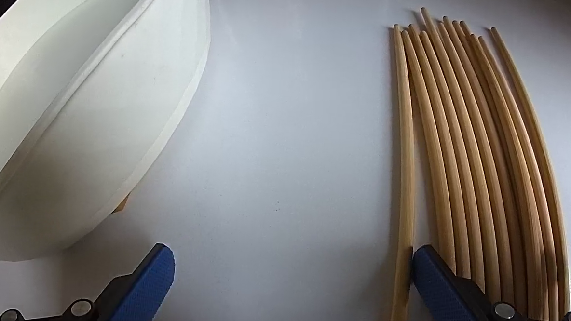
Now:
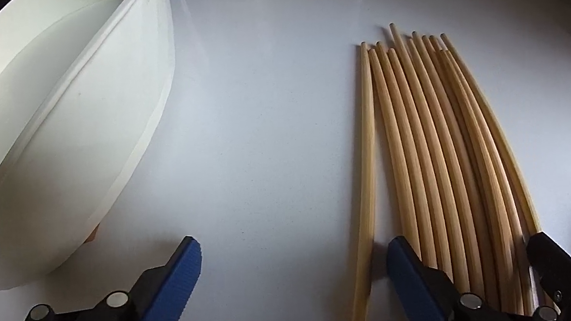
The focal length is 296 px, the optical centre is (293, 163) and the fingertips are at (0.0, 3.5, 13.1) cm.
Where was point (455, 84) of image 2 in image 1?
[487, 70]
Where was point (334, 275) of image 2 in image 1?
[373, 265]
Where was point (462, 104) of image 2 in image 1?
[494, 92]
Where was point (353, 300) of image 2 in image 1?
[393, 293]
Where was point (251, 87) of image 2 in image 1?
[285, 66]
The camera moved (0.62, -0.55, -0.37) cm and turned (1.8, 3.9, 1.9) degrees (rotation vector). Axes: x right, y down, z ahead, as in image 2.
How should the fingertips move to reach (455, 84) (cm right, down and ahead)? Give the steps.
Match in image 1: (487, 70)
Lens distortion: too large to triangulate
Depth ≈ 15.2 cm
Right of the camera ≈ 9.6 cm
Down from the camera ≈ -4.7 cm
Offset = (right, down, depth) − fingertips = (9.6, -4.7, 15.2) − (0.0, 3.5, 13.1) = (9.6, -8.2, 2.1) cm
Is that point where the fingertips would close? no
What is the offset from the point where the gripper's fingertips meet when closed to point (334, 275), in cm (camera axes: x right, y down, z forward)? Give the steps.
Match in image 1: (373, 265)
Lens distortion: too large to triangulate
Depth ≈ 11.7 cm
Right of the camera ≈ 1.7 cm
Down from the camera ≈ 4.7 cm
Offset = (right, down, depth) − fingertips = (1.7, 4.7, 11.7) − (0.0, 3.5, 13.1) = (1.7, 1.2, -1.4) cm
Is that point where the fingertips would close? yes
